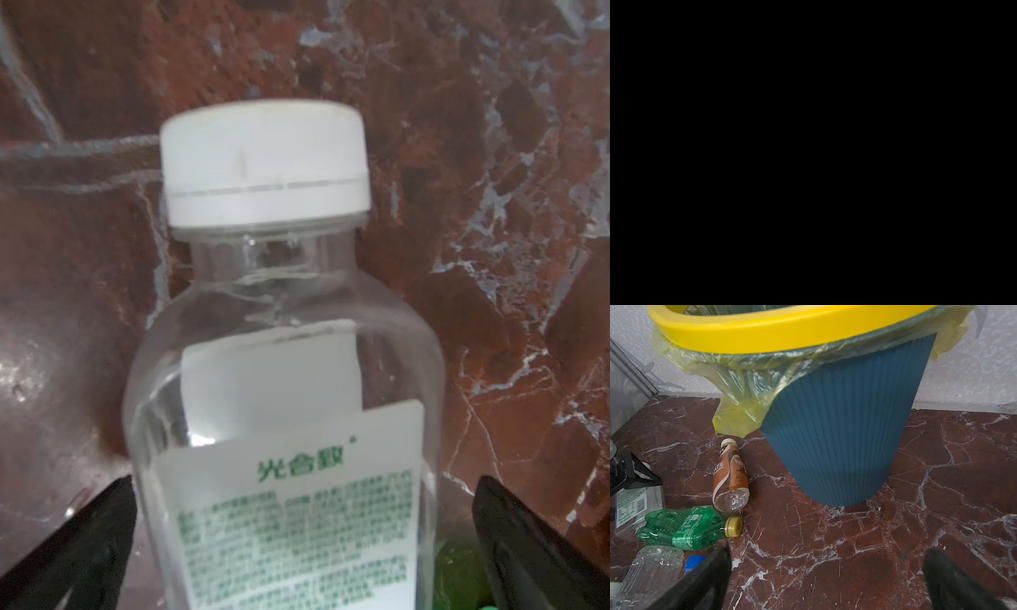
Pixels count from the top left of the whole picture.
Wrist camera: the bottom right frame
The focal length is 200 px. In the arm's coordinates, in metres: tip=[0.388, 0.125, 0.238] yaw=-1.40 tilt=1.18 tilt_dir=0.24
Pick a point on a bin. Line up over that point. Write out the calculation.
Bin: pixel (843, 437)
Going straight down, the gripper lands at: (851, 599)
Error right in the picture ≈ 0.014 m, ignoring height (the point only appears left of the landing spot because of the viewpoint)
Error up in the picture ≈ 0.104 m
Picture right, in the arm's axes = (cos(yaw), sin(yaw)) = (cos(-1.40), sin(-1.40)) = (0.170, -0.985)
Picture up, in the arm's axes = (-sin(yaw), cos(yaw)) = (0.985, 0.170)
Move = error right × picture right + error up × picture up = 0.014 × (0.170, -0.985) + 0.104 × (0.985, 0.170) = (0.105, 0.004) m
Target = tip + move = (0.388, 0.125) + (0.105, 0.004) = (0.493, 0.129) m
Distance to move = √(0.105² + 0.004²) = 0.105 m
Lined up before moving (within 0.02 m)? 0.105 ≥ 0.02, so no
